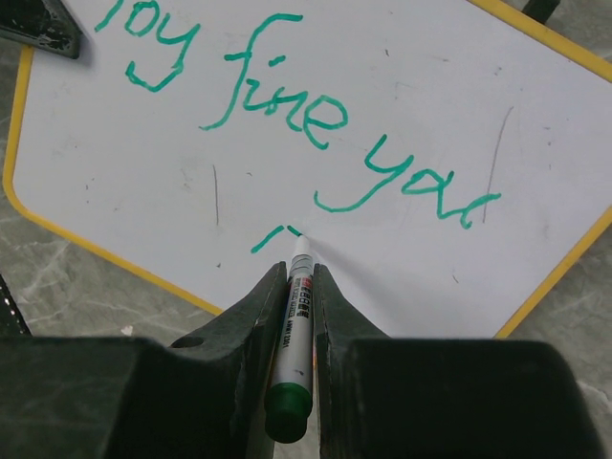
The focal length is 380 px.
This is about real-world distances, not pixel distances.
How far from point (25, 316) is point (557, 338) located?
38.6 centimetres

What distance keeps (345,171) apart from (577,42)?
0.19 m

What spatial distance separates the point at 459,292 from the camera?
20.6 centimetres

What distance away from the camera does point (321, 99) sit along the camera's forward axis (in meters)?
0.18

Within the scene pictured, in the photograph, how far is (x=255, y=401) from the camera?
77mm

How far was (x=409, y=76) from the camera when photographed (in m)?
0.17

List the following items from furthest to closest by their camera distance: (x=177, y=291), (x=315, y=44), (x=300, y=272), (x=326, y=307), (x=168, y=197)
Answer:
(x=177, y=291)
(x=168, y=197)
(x=315, y=44)
(x=300, y=272)
(x=326, y=307)

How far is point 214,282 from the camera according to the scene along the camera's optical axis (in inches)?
8.86

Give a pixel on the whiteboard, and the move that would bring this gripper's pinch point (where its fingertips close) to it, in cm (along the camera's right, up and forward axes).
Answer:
(316,85), offset (0.7, 8.6, 3.0)

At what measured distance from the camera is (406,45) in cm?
16.7

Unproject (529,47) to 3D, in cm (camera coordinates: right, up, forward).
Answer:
(9.3, 7.8, 16.0)

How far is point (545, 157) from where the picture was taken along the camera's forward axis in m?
0.18

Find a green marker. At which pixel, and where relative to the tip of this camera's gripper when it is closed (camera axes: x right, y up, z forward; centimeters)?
[294, 316], offset (0.0, -0.8, -3.9)

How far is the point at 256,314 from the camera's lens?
9.6 cm

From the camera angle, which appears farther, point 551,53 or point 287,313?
point 551,53

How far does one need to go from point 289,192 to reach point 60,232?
0.15 m

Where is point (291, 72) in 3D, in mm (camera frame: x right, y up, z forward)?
(-11, 74, 179)

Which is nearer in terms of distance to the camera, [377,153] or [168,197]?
[377,153]

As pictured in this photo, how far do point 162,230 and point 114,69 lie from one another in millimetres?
88
